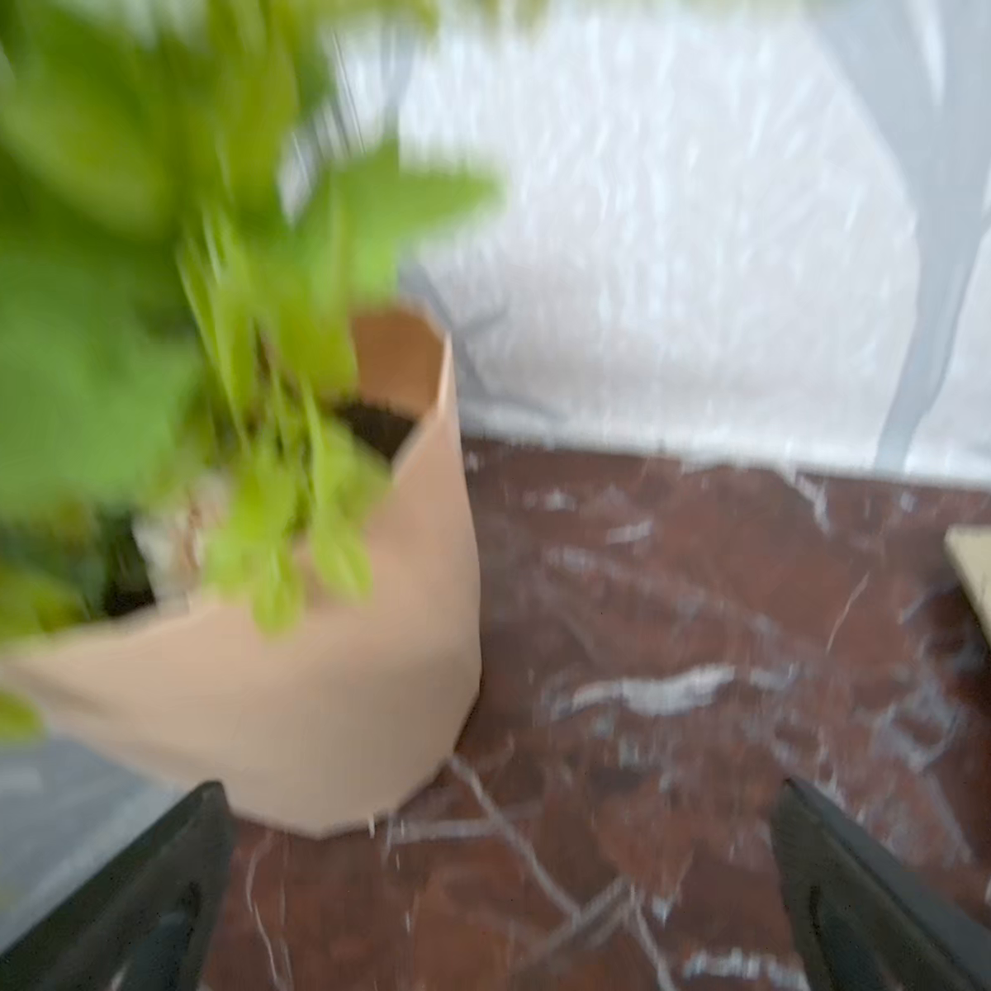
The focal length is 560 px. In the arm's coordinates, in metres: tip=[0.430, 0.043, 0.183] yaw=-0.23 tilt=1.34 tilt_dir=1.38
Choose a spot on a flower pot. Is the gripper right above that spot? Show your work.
Flower pot: pixel (320, 717)
Going straight down, the gripper lands: below the image
Gap right in the image ≈ -0.074 m
Gap up in the image ≈ 0.059 m
Image right, in the arm's axes = (cos(yaw), sin(yaw)) = (cos(-0.23), sin(-0.23)) = (0.974, -0.228)
Image up, in the arm's axes = (-sin(yaw), cos(yaw)) = (0.228, 0.974)
Move = gap right * image right + gap up * image up = -0.074 * (0.974, -0.228) + 0.059 * (0.228, 0.974) = (-0.059, 0.074) m
New position = tip + move = (0.430, 0.043) + (-0.059, 0.074) = (0.371, 0.117) m
Length of the move = sqrt((-0.059)^2 + 0.074^2) = 0.095 m
Lined up (within 0.02 m)? 0.095 >= 0.02, so no
